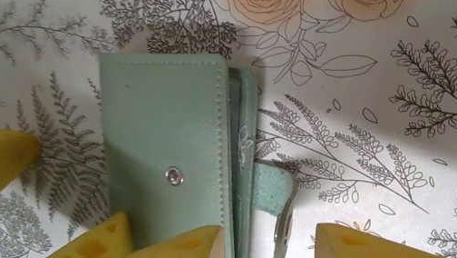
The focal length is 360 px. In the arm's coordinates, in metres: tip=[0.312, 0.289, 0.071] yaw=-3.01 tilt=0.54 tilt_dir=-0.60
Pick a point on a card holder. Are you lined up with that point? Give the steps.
Card holder: at (179, 112)
Where the gripper would land: (324, 180)
Error right in the image ≈ -0.055 m
Error up in the image ≈ 0.029 m
Image right, in the arm's axes = (cos(yaw), sin(yaw)) = (cos(-3.01), sin(-3.01)) = (-0.991, -0.131)
Image up, in the arm's axes = (-sin(yaw), cos(yaw)) = (0.131, -0.991)
Move = error right · image right + error up · image up = -0.055 · (-0.991, -0.131) + 0.029 · (0.131, -0.991) = (0.058, -0.022) m
New position = tip + move = (0.312, 0.289) + (0.058, -0.022) = (0.370, 0.267) m
Distance to move = √(0.058² + (-0.022)²) = 0.062 m
Lined up (within 0.02 m)? 0.062 ≥ 0.02, so no
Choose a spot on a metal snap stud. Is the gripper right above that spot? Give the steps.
Metal snap stud: at (175, 177)
Where the gripper would land: (324, 180)
Error right in the image ≈ -0.061 m
Error up in the image ≈ 0.000 m
Image right, in the arm's axes = (cos(yaw), sin(yaw)) = (cos(-3.01), sin(-3.01)) = (-0.991, -0.131)
Image up, in the arm's axes = (-sin(yaw), cos(yaw)) = (0.131, -0.991)
Move = error right · image right + error up · image up = -0.061 · (-0.991, -0.131) + 0.000 · (0.131, -0.991) = (0.060, 0.008) m
New position = tip + move = (0.312, 0.289) + (0.060, 0.008) = (0.372, 0.297) m
Distance to move = √(0.060² + 0.008²) = 0.061 m
Lined up (within 0.02 m)? 0.061 ≥ 0.02, so no
